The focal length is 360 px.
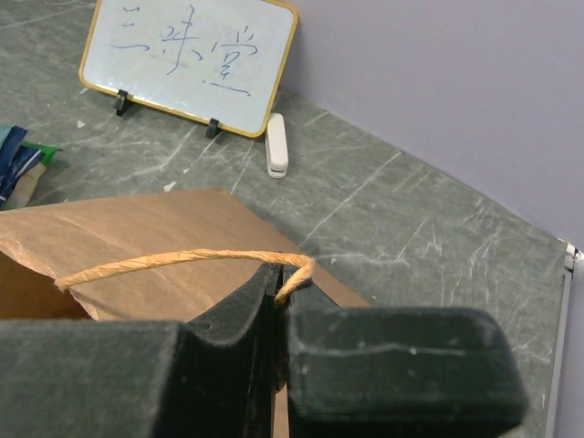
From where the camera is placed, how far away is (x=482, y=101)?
0.509m

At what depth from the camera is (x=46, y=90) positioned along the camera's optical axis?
1.851 ft

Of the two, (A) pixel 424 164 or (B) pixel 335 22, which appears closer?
(B) pixel 335 22

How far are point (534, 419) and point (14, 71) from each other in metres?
0.918

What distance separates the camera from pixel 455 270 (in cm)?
54.5

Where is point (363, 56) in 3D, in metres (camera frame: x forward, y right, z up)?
(0.549, 0.100, 0.246)

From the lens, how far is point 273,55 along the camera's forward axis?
55.5cm

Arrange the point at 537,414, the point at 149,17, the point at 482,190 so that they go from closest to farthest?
the point at 537,414
the point at 149,17
the point at 482,190

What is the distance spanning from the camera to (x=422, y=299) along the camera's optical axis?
513 mm

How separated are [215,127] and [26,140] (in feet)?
0.901

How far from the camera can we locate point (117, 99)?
0.541 m

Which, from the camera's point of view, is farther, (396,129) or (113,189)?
(396,129)

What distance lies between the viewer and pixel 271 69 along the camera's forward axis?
21.90 inches

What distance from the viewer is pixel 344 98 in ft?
2.041

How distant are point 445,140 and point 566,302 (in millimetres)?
317

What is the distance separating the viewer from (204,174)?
1.785 ft

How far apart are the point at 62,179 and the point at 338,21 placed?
45.8 cm

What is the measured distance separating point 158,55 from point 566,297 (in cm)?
74.4

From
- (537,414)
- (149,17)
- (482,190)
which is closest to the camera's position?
(537,414)

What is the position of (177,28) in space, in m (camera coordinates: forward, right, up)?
(0.547, -0.187, 0.289)

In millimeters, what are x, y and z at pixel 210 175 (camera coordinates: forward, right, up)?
(545, -134, 62)

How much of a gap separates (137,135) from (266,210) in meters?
0.236

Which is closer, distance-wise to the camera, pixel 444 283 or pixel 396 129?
pixel 444 283
